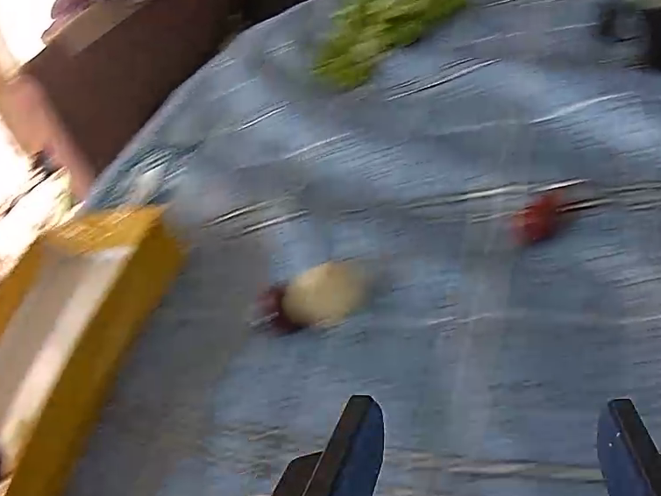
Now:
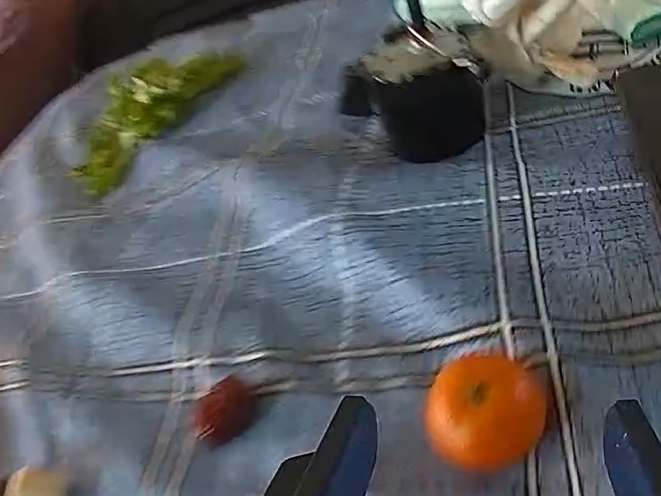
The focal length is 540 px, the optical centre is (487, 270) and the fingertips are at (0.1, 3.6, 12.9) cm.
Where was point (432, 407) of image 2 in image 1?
out of view
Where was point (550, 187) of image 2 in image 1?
out of view
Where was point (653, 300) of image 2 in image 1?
out of view
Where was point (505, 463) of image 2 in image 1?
out of view
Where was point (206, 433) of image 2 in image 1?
[530, 235]
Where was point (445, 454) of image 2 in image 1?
out of view
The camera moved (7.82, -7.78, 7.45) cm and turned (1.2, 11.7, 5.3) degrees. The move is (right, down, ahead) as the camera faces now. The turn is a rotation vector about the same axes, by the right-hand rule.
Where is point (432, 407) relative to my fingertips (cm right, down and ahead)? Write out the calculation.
Same point in image 1: out of view, so can't triangulate
Estimated depth ≈ 16.7 cm
Right of the camera = (x - centre x) × depth / focal length = (432 - 487) × 16.7 / 540 = -1.7 cm
Down from the camera = (y - centre y) × depth / focal length = (407 - 270) × 16.7 / 540 = 4.2 cm
Offset = (right, down, depth) - fingertips = (-1.7, 4.2, 16.7) - (0.1, 3.6, 12.9) = (-1.8, 0.6, 3.8) cm
If I closed now, would that point be between the fingertips? no
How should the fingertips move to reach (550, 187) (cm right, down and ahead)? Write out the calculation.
Same point in image 1: out of view, so can't triangulate
Estimated depth ≈ 24.2 cm
Right of the camera = (x - centre x) × depth / focal length = (550 - 487) × 24.2 / 540 = 2.8 cm
Down from the camera = (y - centre y) × depth / focal length = (187 - 270) × 24.2 / 540 = -3.7 cm
Offset = (right, down, depth) - fingertips = (2.8, -3.7, 24.2) - (0.1, 3.6, 12.9) = (2.7, -7.3, 11.3) cm
If I closed now, would that point be between the fingertips? no
